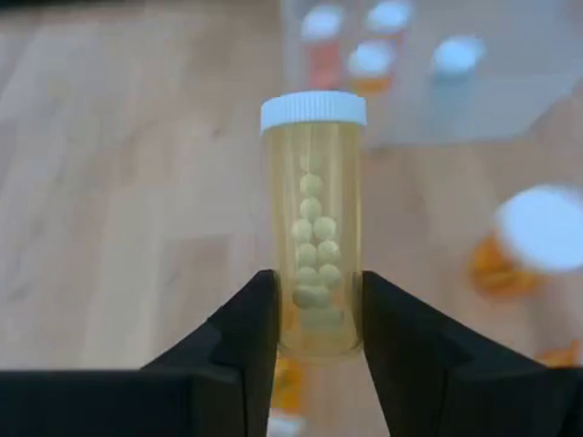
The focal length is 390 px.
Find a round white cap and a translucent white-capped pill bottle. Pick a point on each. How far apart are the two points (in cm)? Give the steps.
Round white cap: pixel (322, 22), depth ~ 27.2 cm
Translucent white-capped pill bottle: pixel (313, 120), depth ~ 9.0 cm
Gap across the image ~ 11.8 cm
Depth gap = 27.2 - 9.0 = 18.2 cm
Straight-line distance = sqrt(gap across the image**2 + depth gap**2) = sqrt(11.8**2 + 18.2**2) = 21.7 cm
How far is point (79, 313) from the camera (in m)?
0.261
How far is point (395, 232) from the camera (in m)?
0.266
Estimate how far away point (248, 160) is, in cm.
30.3
